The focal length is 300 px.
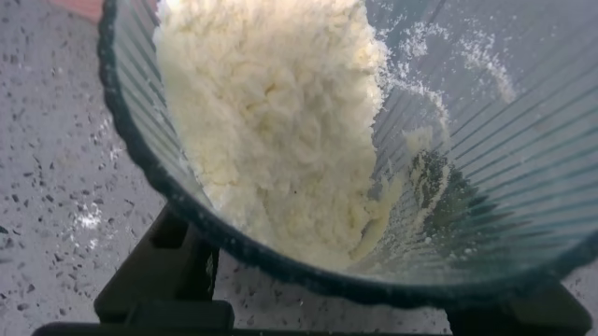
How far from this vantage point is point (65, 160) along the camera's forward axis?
13.7 cm

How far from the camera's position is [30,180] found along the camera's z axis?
13.2cm

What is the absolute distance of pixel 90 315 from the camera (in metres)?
0.126

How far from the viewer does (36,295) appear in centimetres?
12.3

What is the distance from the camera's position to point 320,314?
151mm

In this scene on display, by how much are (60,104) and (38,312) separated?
0.092 metres

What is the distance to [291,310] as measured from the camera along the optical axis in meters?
0.148

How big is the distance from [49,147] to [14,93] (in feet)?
0.099

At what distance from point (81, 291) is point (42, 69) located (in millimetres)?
106

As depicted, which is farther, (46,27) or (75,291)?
(46,27)

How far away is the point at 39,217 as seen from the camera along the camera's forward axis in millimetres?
130

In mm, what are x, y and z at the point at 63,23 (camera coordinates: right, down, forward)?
(-118, -75, 152)

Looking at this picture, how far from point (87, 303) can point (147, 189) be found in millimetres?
53

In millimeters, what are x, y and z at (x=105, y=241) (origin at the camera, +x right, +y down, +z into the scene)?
(-85, 31, 134)

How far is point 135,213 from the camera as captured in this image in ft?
0.459

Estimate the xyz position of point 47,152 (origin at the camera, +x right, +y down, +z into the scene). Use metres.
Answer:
(-0.113, -0.008, 0.136)

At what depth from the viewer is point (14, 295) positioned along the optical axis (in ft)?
0.399

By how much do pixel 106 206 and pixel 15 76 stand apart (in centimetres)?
7.5

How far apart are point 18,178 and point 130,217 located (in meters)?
0.049
